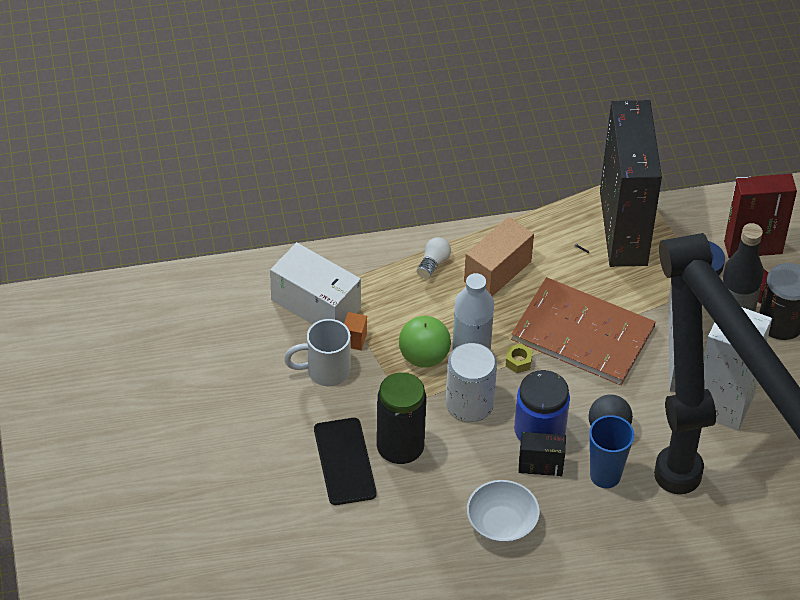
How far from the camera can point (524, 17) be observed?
5.419m

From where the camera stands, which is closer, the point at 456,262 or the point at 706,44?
the point at 456,262

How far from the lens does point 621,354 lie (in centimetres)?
364.4

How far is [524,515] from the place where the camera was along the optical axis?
3.465 metres

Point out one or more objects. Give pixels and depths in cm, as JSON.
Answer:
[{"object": "box", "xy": [542, 454], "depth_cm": 347.8}]

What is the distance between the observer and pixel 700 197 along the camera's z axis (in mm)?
3868

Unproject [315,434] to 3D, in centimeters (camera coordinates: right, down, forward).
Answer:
(-12.8, 20.4, 355.1)

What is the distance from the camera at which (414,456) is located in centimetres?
351.7

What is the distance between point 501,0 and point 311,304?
1.970 m

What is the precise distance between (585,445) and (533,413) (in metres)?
0.124

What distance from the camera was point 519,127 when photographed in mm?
5205

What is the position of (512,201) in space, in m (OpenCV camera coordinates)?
(0.243, -0.213, 5.071)

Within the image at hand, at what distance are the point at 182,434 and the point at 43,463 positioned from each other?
0.213 metres

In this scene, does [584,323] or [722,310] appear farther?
[584,323]

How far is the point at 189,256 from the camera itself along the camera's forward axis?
4960 millimetres

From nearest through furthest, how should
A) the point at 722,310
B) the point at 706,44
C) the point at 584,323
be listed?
the point at 722,310 < the point at 584,323 < the point at 706,44

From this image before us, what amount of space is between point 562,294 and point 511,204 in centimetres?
136.4

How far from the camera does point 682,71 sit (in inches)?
209.47
